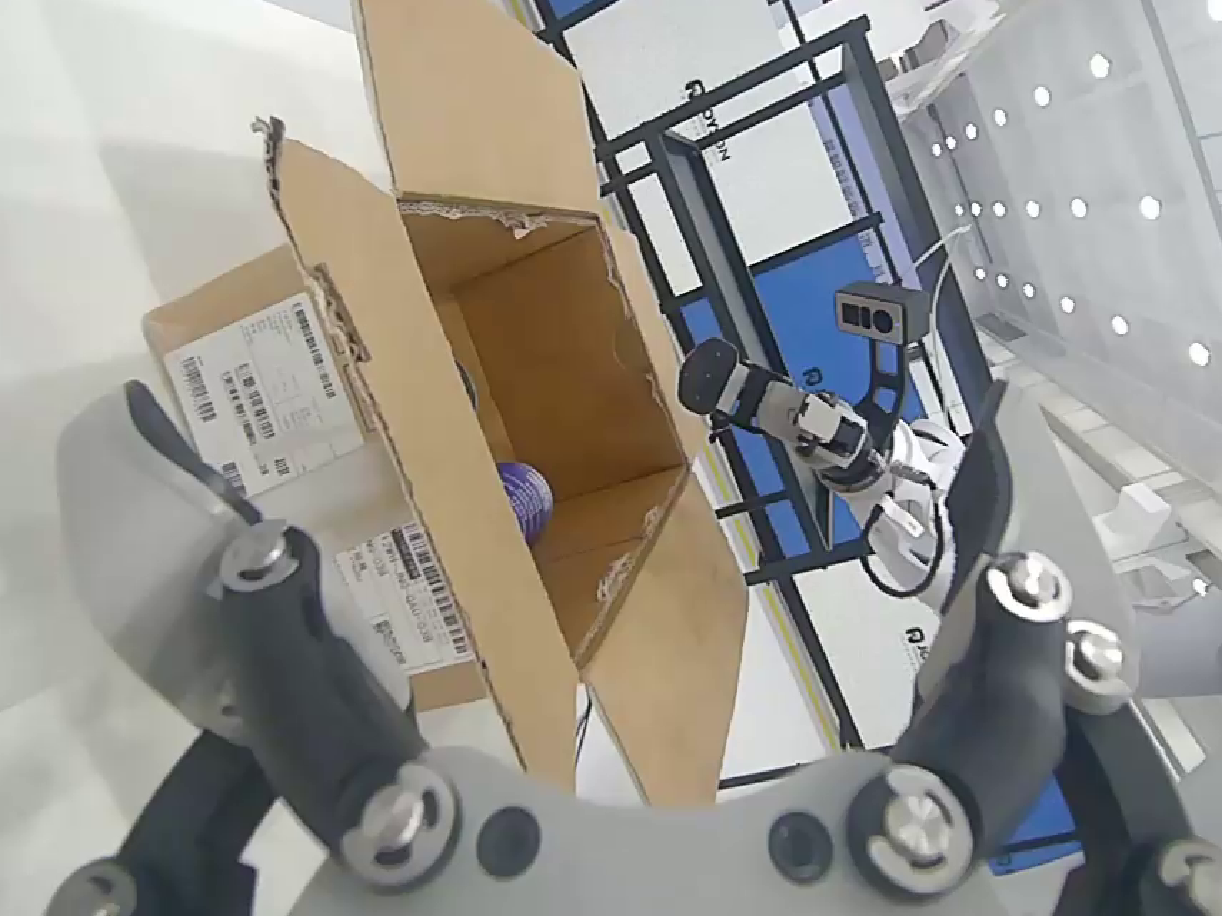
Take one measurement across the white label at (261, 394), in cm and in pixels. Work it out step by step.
Real size ≈ 7.6 cm
Opposite edges: (232, 325), (296, 475)
Size in the image = √((296 − 232)² + (475 − 325)²) = 163 px
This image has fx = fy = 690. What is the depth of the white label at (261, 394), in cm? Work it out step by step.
Depth = focal length × real size ÷ size in the image = 690 × 7.6 ÷ 163 = 32.2 cm
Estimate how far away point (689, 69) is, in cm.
315.4
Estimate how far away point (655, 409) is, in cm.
59.4
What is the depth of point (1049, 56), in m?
5.344
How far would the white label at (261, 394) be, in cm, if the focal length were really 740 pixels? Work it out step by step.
Depth = focal length × real size ÷ size in the image = 740 × 7.6 ÷ 163 = 34.5 cm
